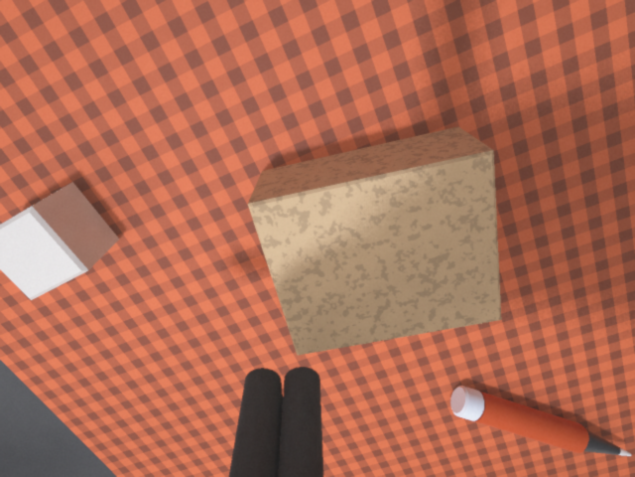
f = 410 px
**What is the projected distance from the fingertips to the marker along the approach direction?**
0.031m.

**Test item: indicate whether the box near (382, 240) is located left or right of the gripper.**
Right.

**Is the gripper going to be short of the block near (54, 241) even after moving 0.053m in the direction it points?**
No.

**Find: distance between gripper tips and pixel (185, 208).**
0.074m.

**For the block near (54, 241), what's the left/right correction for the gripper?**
0.072m to the left.

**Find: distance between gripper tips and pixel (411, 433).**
0.108m.

